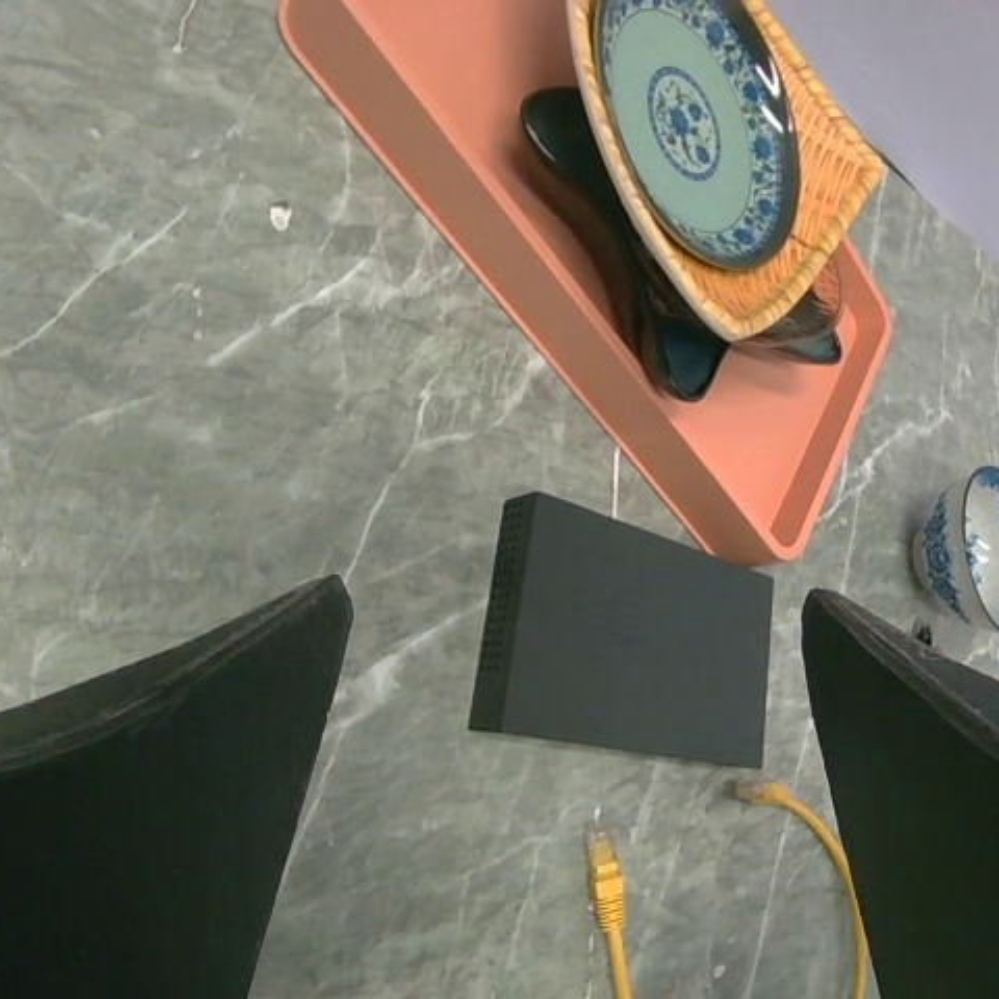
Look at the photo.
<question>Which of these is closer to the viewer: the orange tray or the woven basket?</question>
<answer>The orange tray</answer>
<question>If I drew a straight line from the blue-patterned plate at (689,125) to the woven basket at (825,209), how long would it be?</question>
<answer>9.5 cm</answer>
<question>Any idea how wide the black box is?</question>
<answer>9.8 cm</answer>
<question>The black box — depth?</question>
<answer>36.3 cm</answer>
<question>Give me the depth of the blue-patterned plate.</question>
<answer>39.4 cm</answer>
